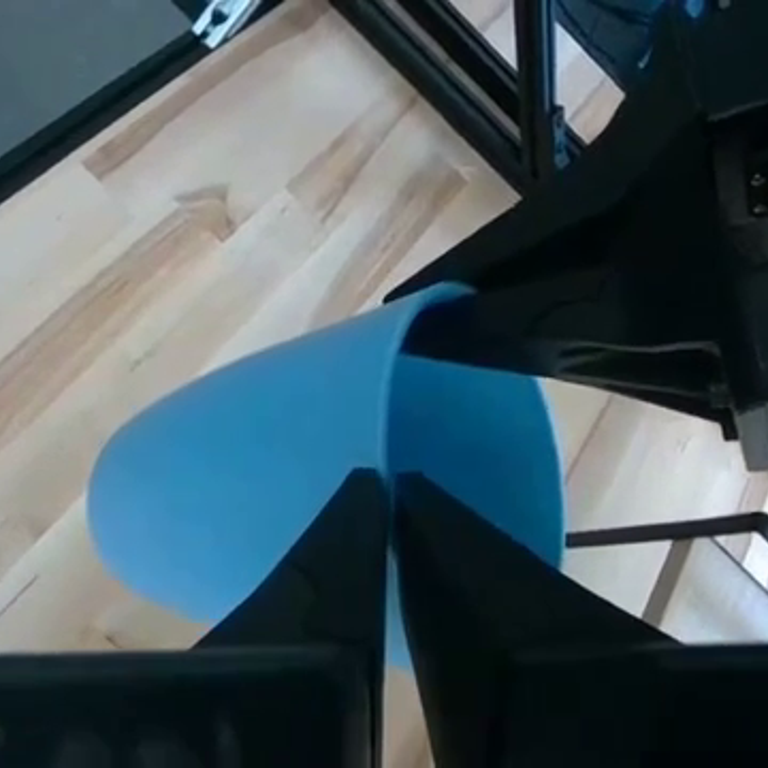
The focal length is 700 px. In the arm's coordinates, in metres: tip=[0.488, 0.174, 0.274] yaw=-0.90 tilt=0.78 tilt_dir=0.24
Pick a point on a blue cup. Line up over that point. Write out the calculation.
Blue cup: pixel (220, 470)
Spot straight below the gripper: (146, 584)
Gap right in the picture ≈ -0.021 m (measured parallel to the ground, though from here the point appears right of the landing spot)
Gap up in the picture ≈ 0.010 m
Picture right, in the arm's axes = (cos(yaw), sin(yaw)) = (cos(-0.90), sin(-0.90)) = (0.622, -0.783)
Picture up, in the arm's axes = (-sin(yaw), cos(yaw)) = (0.783, 0.622)
Move = gap right * picture right + gap up * picture up = -0.021 * (0.622, -0.783) + 0.010 * (0.783, 0.622) = (-0.005, 0.023) m
Goal = tip + move = (0.488, 0.174) + (-0.005, 0.023) = (0.483, 0.197) m
Distance to move = sqrt((-0.005)^2 + 0.023^2) = 0.024 m
Already lined up (within 0.02 m)? 0.024 >= 0.02, so no
